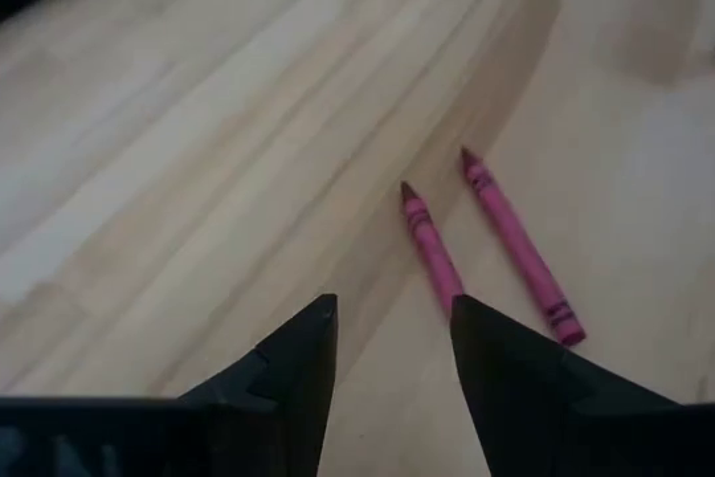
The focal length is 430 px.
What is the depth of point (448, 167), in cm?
19.0
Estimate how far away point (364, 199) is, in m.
0.18
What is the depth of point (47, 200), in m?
0.18
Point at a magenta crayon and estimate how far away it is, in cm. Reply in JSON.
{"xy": [546, 292], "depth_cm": 15.7}
